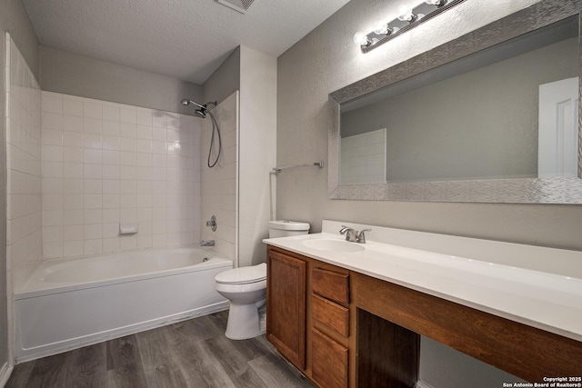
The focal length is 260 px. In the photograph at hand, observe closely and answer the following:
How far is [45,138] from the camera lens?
2451 mm

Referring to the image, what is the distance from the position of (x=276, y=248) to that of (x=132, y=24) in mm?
2142

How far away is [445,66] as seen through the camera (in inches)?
52.3

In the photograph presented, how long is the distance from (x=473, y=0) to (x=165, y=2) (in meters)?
1.92

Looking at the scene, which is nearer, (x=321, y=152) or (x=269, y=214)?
(x=321, y=152)

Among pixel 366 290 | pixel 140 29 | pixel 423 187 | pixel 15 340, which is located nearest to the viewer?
pixel 366 290

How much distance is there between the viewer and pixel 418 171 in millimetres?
1446

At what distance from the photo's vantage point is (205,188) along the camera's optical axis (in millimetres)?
3121

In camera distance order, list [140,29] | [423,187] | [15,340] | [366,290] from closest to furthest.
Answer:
[366,290], [423,187], [15,340], [140,29]

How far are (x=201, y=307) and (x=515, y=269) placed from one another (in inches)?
88.4

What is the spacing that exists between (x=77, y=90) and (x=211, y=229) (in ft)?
6.32

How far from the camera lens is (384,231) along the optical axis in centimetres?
157

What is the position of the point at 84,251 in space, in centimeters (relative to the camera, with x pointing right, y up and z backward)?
(-209, -58, -262)

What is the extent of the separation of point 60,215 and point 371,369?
9.76 ft

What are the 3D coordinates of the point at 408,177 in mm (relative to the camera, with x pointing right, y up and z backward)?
(677, 94, -1491)

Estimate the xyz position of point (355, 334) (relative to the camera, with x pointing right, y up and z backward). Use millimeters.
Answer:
(284, -625, -1150)

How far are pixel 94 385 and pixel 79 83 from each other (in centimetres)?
267

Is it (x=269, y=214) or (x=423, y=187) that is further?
(x=269, y=214)

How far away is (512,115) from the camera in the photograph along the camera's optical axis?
1111mm

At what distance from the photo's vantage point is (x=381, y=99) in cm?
165

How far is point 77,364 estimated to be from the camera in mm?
1659

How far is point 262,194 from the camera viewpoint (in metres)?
2.57
